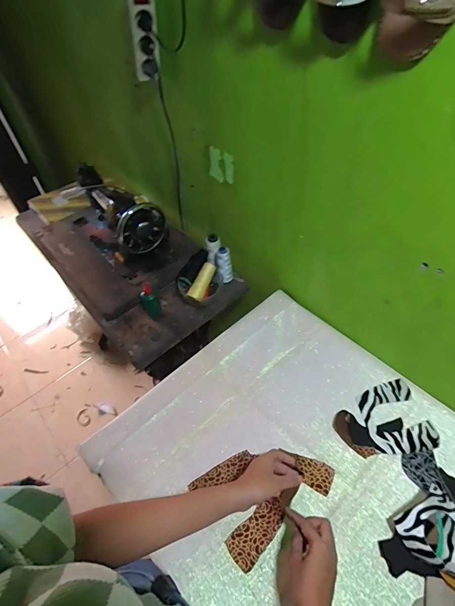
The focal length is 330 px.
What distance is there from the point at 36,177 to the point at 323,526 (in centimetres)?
269.2

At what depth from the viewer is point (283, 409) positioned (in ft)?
2.346

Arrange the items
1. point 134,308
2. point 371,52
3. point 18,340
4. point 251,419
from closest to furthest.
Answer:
point 371,52
point 251,419
point 134,308
point 18,340

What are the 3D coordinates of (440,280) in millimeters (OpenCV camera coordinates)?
(353, -37, 549)

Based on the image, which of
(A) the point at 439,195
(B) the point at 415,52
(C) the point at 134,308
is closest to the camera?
(B) the point at 415,52

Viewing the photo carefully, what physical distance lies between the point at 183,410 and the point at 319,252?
0.457m

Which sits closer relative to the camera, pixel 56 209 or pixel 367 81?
pixel 367 81

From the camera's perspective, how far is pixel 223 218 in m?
1.023

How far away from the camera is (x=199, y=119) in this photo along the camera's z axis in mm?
801

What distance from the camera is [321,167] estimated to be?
0.618 m

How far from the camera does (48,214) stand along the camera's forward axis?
119.0 centimetres

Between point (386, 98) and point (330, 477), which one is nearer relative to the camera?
point (386, 98)

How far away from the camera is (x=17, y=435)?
1412 mm

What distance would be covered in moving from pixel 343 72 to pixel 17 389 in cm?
176.3

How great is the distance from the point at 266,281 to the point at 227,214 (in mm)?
235

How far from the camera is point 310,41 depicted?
1.590 ft

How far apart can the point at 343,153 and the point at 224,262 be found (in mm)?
430

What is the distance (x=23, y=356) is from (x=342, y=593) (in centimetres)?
171.2

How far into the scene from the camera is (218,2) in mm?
569

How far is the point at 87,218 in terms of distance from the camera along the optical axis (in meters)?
1.188

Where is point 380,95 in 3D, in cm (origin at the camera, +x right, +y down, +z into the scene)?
(21.3, -29.0, 46.2)

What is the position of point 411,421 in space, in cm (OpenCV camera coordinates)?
(37.7, 24.3, 68.0)

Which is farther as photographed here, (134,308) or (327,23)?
(134,308)
